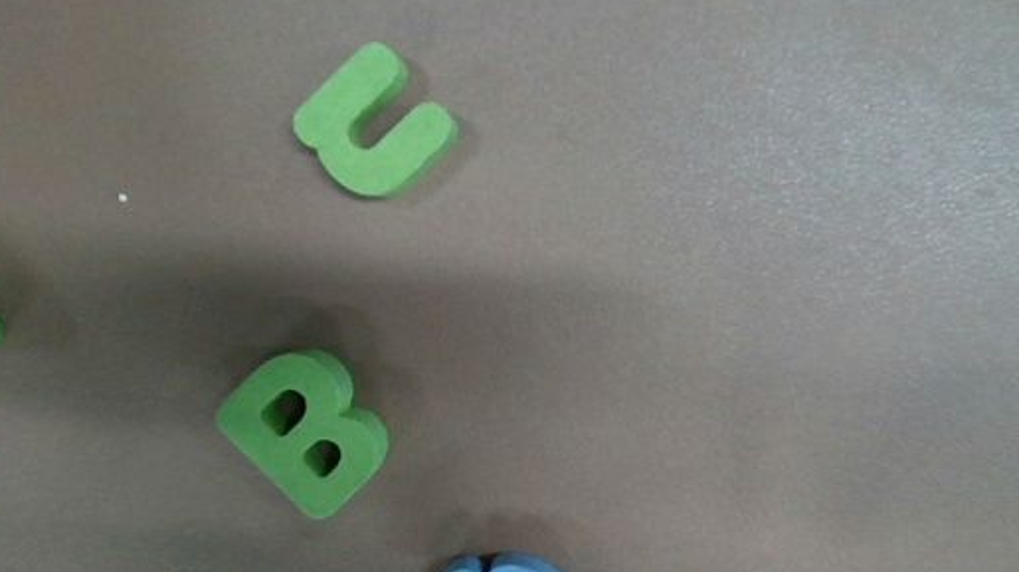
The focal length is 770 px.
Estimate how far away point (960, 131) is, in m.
0.15
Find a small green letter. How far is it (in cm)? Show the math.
Location: (291, 418)
Edges: (256, 372), (366, 482)
Span in the image = sqrt((366 - 256)**2 + (482 - 372)**2) = 156 px
Actual span ~ 3.1 cm
Distance = focal length * actual span / span in the image = 770 * 3.1 / 156 = 15.3 cm
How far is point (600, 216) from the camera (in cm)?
15.3
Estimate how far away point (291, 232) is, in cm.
15.4
